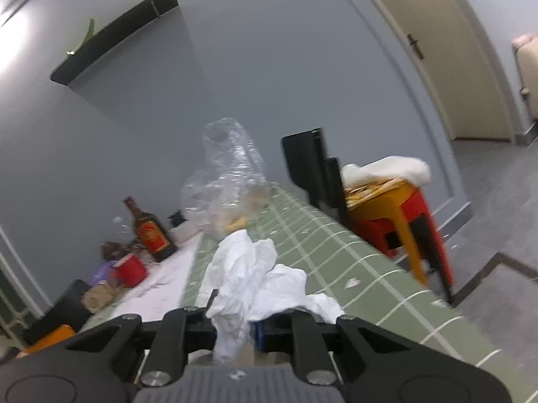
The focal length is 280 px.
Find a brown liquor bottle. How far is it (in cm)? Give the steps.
Pixel: (148, 229)
Endpoints: (135, 235), (157, 219)
Size in the image = √((157 - 135)² + (235 - 219)²) = 27 px
Real size ≈ 9.3 cm
Depth = focal length × real size / size in the image = 280 × 9.3 / 27 = 96.4 cm
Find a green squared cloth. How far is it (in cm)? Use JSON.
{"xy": [341, 264], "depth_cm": 30.4}
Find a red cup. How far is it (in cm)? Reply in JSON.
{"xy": [131, 271], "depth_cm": 82.3}
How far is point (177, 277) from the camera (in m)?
0.66
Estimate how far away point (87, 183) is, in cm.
102.2
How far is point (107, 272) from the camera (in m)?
0.86
